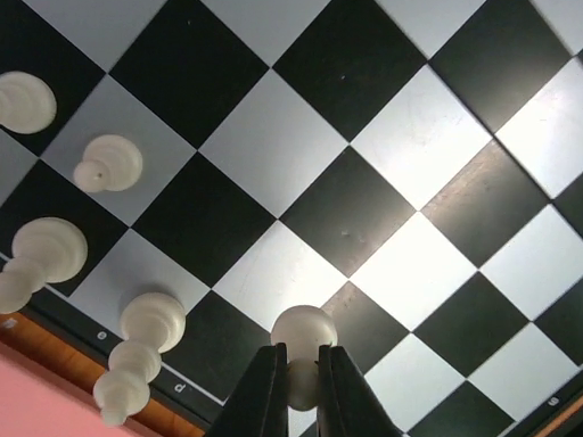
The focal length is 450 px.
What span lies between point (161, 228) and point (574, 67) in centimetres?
13.3

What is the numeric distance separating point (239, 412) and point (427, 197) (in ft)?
0.315

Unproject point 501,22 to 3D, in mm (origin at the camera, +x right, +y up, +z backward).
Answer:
(60, 56, -124)

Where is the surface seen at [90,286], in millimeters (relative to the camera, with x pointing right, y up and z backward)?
(-63, -21, -140)

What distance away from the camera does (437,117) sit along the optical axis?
131 millimetres

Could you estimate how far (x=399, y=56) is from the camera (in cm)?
12.5

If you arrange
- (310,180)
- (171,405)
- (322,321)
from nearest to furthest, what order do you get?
(322,321), (310,180), (171,405)

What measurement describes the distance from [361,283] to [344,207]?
0.027m

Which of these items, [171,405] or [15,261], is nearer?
[15,261]

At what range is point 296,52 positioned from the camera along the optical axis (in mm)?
123

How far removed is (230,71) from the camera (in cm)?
12.3

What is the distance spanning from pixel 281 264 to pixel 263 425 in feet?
0.270

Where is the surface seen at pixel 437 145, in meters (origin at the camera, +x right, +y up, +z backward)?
(0.044, 0.022, -0.134)

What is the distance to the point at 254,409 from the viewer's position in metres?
0.065

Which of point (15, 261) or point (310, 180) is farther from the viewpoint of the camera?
point (310, 180)

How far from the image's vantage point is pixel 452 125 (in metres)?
0.132

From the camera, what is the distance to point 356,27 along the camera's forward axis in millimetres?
122

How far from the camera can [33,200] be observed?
0.130m

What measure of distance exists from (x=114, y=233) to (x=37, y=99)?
42 millimetres

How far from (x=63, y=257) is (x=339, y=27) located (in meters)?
0.100

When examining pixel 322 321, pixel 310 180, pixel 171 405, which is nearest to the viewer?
pixel 322 321

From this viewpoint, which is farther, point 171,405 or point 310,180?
point 171,405

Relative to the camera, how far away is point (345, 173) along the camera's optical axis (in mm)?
135
